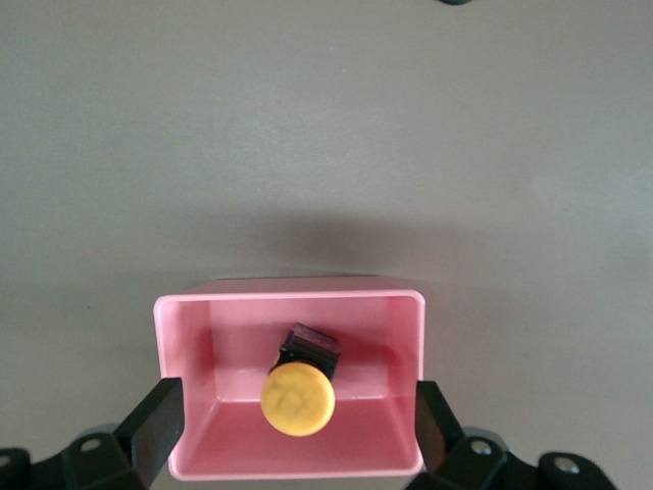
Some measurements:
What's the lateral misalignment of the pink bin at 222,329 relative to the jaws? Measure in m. left: 0.064
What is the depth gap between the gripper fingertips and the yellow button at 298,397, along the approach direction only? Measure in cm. 3.8
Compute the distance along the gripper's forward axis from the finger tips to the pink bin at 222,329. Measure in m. 0.119
